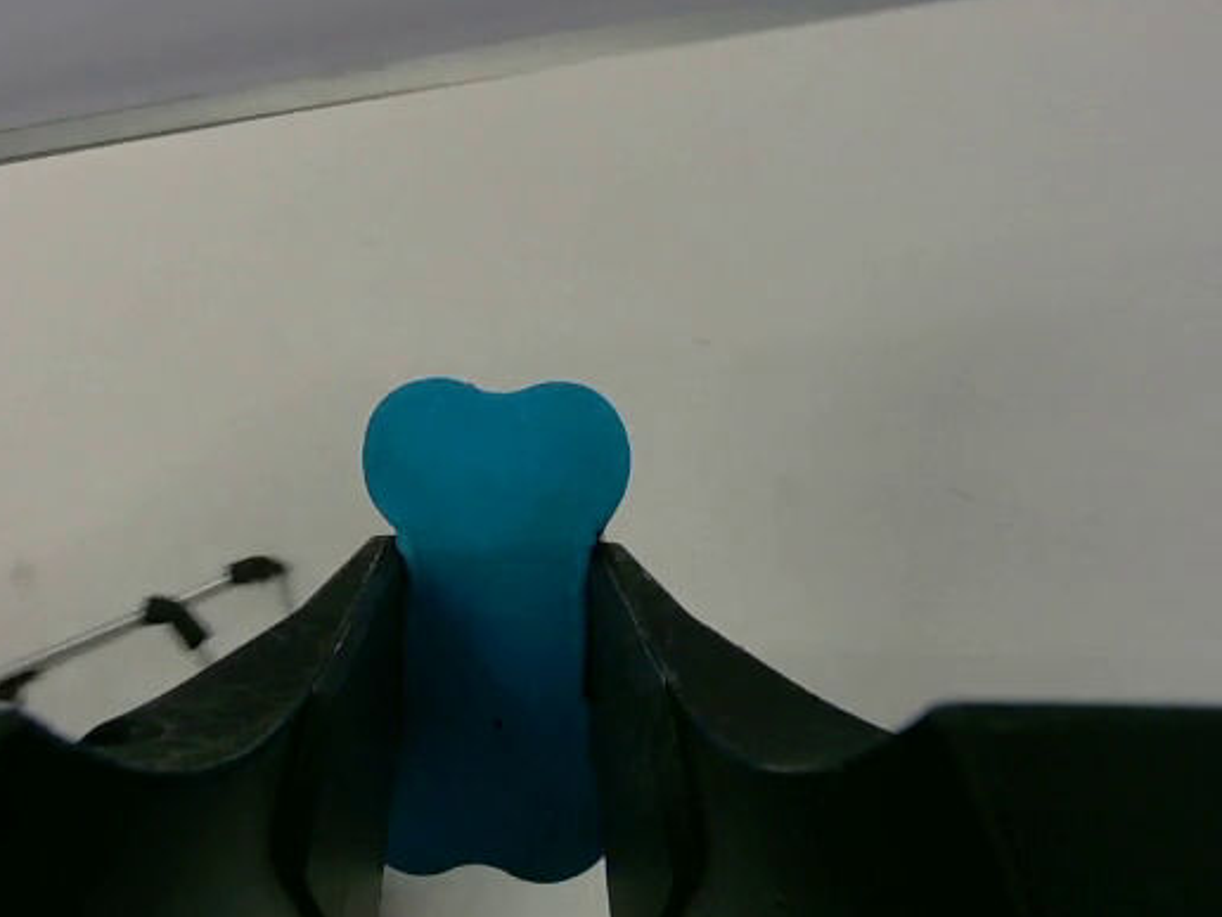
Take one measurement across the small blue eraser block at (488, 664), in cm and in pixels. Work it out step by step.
Real size ≈ 6.6 cm
Endpoints: (481, 863), (499, 392)
Apparent size = √((499 − 481)² + (863 − 392)²) = 471 px
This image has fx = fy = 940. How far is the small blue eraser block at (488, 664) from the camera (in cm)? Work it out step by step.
Distance from the camera = focal length × real size / apparent size = 940 × 6.6 / 471 = 13.2 cm
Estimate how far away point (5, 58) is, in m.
0.552
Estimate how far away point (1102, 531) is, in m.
0.348
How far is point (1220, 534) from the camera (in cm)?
33.8
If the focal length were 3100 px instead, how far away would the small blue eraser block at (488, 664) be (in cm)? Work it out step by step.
Distance from the camera = focal length × real size / apparent size = 3100 × 6.6 / 471 = 43.4 cm
